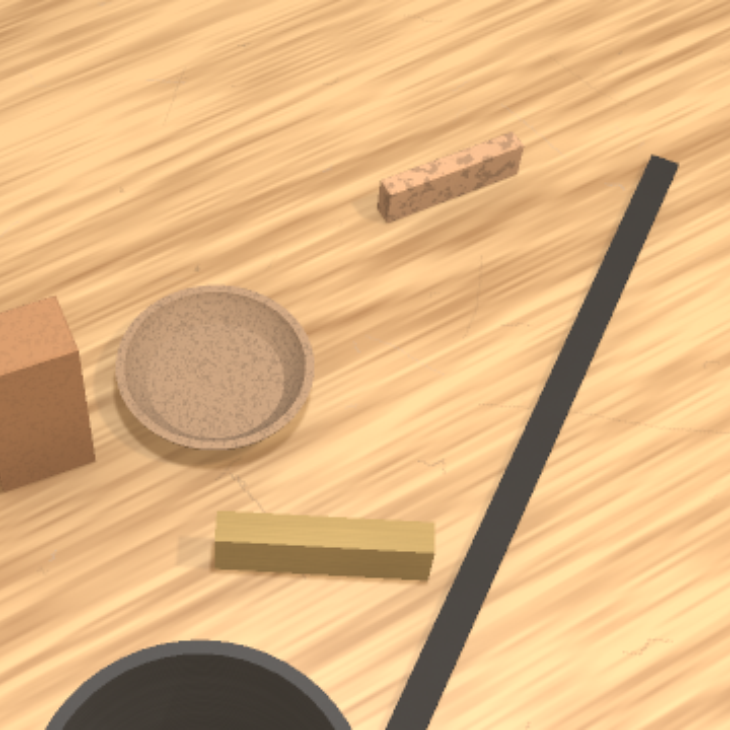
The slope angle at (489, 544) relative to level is 0 degrees.
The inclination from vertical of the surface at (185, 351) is 90 degrees.
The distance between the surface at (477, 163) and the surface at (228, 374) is 5.0 inches.
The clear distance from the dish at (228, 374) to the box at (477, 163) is 2.5 inches.
